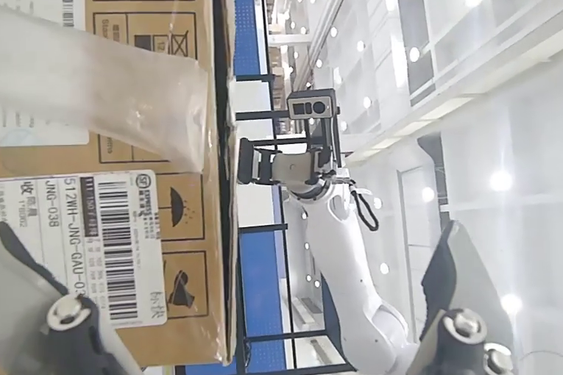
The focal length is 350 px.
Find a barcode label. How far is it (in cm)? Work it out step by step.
Position in the image: (113, 191)
Opposite edges: (110, 180), (125, 321)
Size in the image = sqrt((125 - 110)^2 + (321 - 180)^2) = 142 px
Real size ≈ 6.7 cm
Distance from the camera = focal length * real size / size in the image = 350 * 6.7 / 142 = 16.5 cm
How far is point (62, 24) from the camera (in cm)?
15.8
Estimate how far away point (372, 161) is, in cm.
624.9
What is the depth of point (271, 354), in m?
3.226
